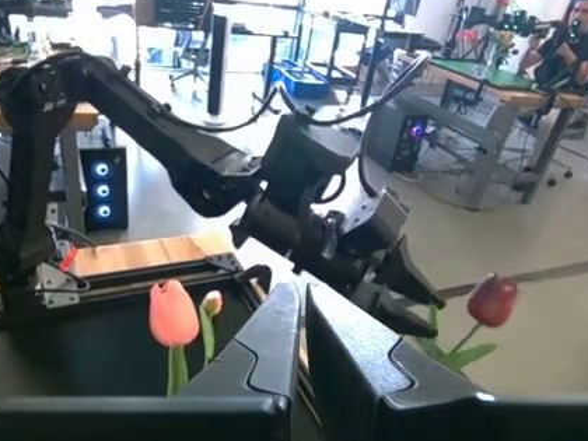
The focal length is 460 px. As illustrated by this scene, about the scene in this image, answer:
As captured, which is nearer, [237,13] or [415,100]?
[415,100]

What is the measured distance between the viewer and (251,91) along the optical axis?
4.632m

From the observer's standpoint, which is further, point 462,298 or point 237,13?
point 237,13

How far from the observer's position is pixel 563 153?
4.676 metres

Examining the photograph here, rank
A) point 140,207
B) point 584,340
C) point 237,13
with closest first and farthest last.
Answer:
point 584,340 → point 140,207 → point 237,13

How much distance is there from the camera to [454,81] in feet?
11.457

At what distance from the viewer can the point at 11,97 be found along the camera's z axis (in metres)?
0.479

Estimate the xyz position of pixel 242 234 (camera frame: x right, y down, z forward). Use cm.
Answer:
(-5.1, 1.4, 44.7)

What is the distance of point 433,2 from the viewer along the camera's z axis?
12.548 ft

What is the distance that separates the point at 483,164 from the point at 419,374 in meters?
3.494

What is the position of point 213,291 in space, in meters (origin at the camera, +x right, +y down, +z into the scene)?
(-0.141, 0.124, 0.786)

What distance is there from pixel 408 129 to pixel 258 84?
1.887 meters

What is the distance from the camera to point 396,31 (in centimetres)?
390.7

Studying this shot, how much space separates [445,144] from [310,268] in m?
3.472

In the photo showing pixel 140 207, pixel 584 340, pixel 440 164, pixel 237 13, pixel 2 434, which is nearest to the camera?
pixel 2 434

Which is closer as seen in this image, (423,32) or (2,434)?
(2,434)

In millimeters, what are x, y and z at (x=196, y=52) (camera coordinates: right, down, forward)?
(-963, -1651, 4469)

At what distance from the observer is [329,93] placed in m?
4.945

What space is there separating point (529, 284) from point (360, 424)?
285.8cm

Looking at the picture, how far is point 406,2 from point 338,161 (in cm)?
400.6

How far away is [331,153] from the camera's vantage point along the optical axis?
38.8cm

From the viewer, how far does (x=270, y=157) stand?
1.358 ft

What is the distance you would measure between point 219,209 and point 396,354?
1.264 feet
